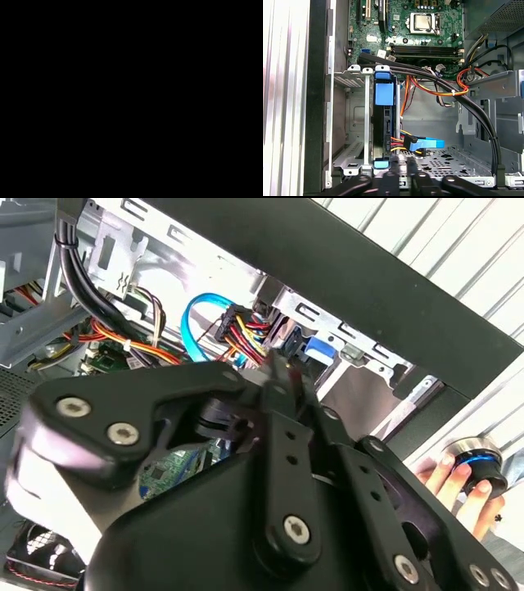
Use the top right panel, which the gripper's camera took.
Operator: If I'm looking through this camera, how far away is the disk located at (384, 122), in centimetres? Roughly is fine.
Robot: 20 cm.
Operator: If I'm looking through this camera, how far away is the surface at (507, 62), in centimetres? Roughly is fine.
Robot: 35 cm.
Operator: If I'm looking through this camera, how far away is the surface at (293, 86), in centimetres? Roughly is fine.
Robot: 34 cm.
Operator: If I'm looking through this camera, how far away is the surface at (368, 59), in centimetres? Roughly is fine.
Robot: 27 cm.
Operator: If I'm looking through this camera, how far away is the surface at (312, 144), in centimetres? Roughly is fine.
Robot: 17 cm.
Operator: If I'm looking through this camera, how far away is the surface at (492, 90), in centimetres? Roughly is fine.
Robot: 25 cm.
